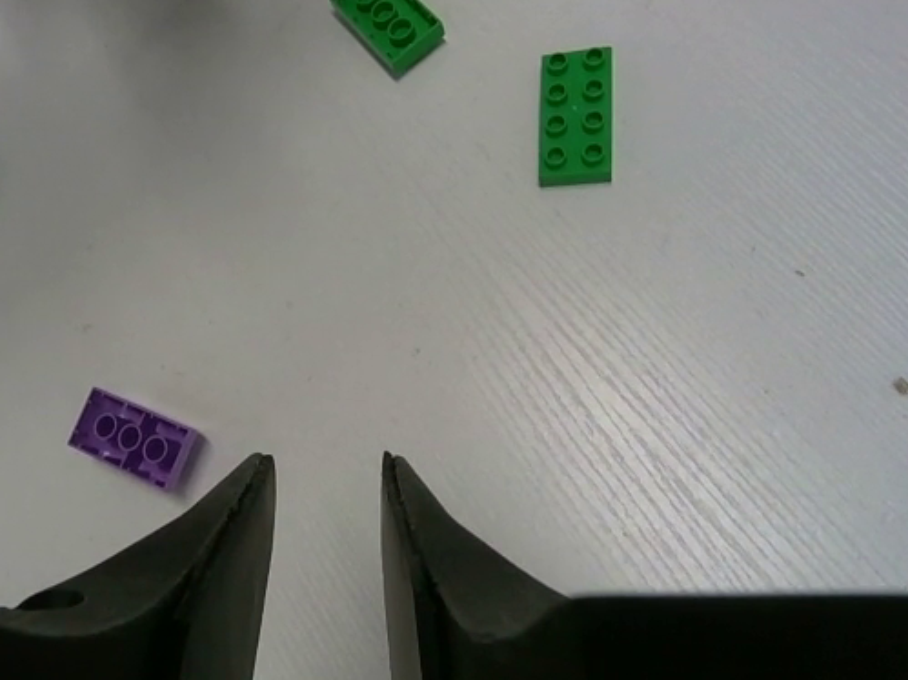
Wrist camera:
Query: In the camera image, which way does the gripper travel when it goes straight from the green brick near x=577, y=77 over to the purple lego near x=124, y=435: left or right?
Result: left
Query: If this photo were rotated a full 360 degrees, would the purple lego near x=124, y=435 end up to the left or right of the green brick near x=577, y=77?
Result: left
